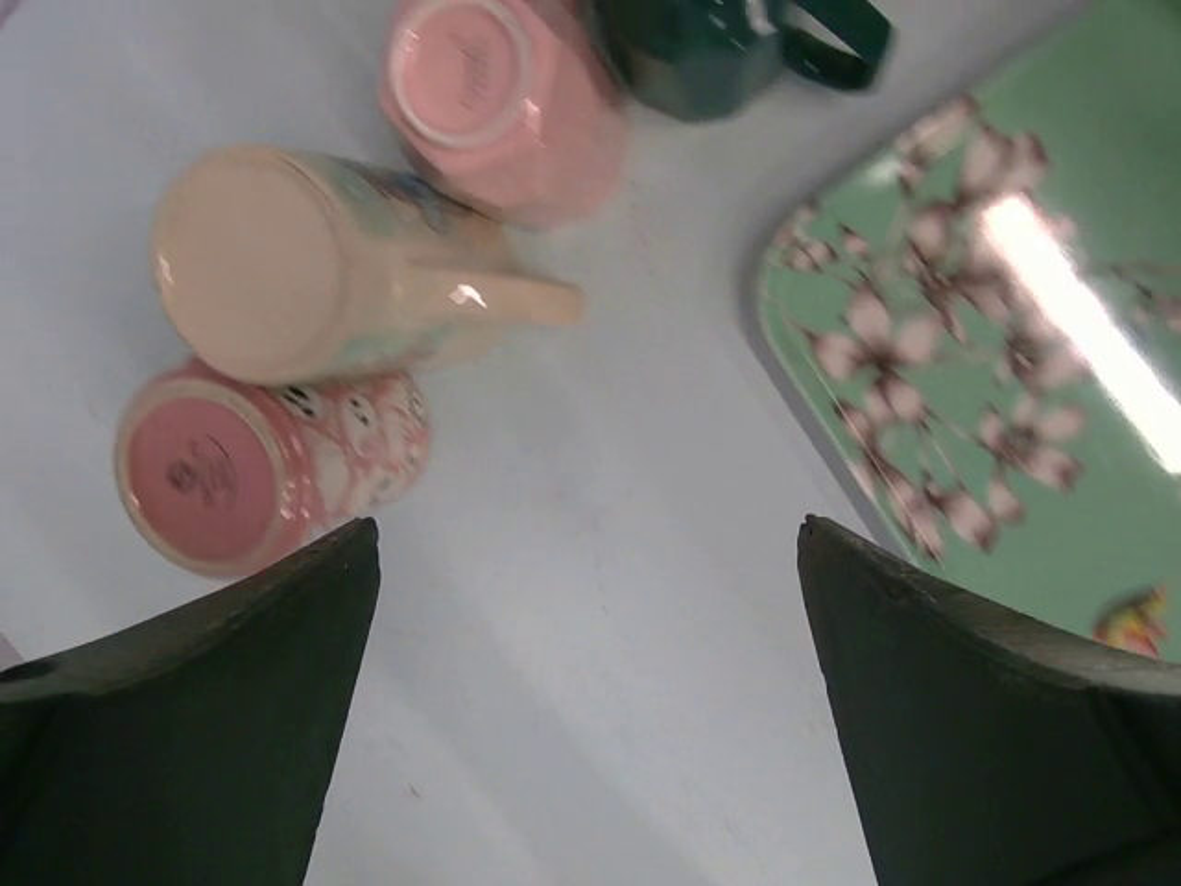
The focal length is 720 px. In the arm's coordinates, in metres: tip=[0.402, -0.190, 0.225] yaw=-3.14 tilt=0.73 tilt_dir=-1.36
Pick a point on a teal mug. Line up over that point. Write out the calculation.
Teal mug: at (694, 59)
Spot straight below the gripper: (672, 412)
Error right in the image ≈ 0.013 m
Error up in the image ≈ 0.133 m
Image right, in the arm's axes = (cos(yaw), sin(yaw)) = (cos(-3.14), sin(-3.14)) = (-1.000, -0.002)
Image up, in the arm's axes = (-sin(yaw), cos(yaw)) = (0.002, -1.000)
Move = error right · image right + error up · image up = 0.013 · (-1.000, -0.002) + 0.133 · (0.002, -1.000) = (-0.013, -0.133) m
New position = tip + move = (0.402, -0.190) + (-0.013, -0.133) = (0.389, -0.323) m
Length of the move = √((-0.013)² + (-0.133)²) = 0.134 m
Lined up before the move (within 0.02 m)? 0.134 ≥ 0.02, so no
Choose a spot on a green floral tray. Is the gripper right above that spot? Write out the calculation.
Green floral tray: at (969, 305)
Spot straight below the gripper: (672, 412)
Error right in the image ≈ 0.131 m
Error up in the image ≈ 0.051 m
Image right, in the arm's axes = (cos(yaw), sin(yaw)) = (cos(-3.14), sin(-3.14)) = (-1.000, -0.002)
Image up, in the arm's axes = (-sin(yaw), cos(yaw)) = (0.002, -1.000)
Move = error right · image right + error up · image up = 0.131 · (-1.000, -0.002) + 0.051 · (0.002, -1.000) = (-0.131, -0.051) m
New position = tip + move = (0.402, -0.190) + (-0.131, -0.051) = (0.271, -0.241) m
Length of the move = √((-0.131)² + (-0.051)²) = 0.141 m
Lined up (within 0.02 m)? 0.141 ≥ 0.02, so no
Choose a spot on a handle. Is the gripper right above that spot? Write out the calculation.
Handle: at (453, 296)
Spot straight below the gripper: (672, 412)
Error right in the image ≈ -0.072 m
Error up in the image ≈ 0.053 m
Image right, in the arm's axes = (cos(yaw), sin(yaw)) = (cos(-3.14), sin(-3.14)) = (-1.000, -0.002)
Image up, in the arm's axes = (-sin(yaw), cos(yaw)) = (0.002, -1.000)
Move = error right · image right + error up · image up = -0.072 · (-1.000, -0.002) + 0.053 · (0.002, -1.000) = (0.072, -0.053) m
New position = tip + move = (0.402, -0.190) + (0.072, -0.053) = (0.474, -0.243) m
Length of the move = √(0.072² + (-0.053)²) = 0.089 m
Lined up (within 0.02 m)? 0.089 ≥ 0.02, so no
